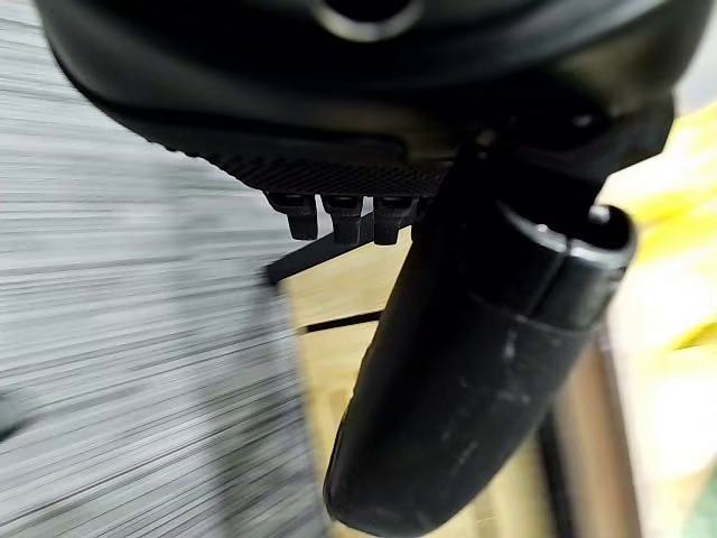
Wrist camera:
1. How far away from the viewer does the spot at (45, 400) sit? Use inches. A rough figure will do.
around 20 inches
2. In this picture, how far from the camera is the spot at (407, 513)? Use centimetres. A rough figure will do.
around 8 centimetres
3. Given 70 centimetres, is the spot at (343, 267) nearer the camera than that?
yep
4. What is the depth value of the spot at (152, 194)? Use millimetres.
around 647 millimetres
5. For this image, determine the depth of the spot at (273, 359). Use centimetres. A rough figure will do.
around 74 centimetres
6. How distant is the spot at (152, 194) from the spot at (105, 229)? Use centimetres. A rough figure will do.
around 11 centimetres
